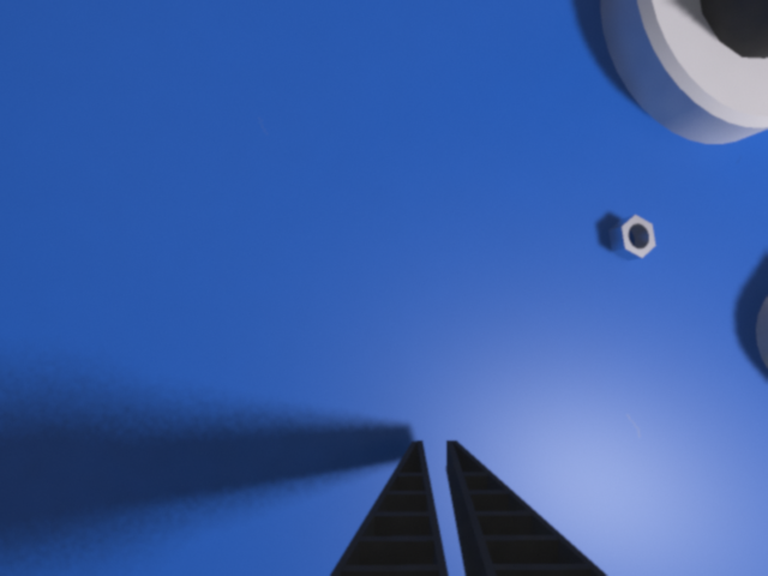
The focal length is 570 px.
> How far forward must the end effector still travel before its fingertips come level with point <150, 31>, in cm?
2.0cm
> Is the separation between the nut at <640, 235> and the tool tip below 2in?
no
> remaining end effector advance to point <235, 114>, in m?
0.020m
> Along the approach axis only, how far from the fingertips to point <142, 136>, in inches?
0.4in
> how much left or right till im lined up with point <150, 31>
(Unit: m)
left 0.078m
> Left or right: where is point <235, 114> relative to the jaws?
left
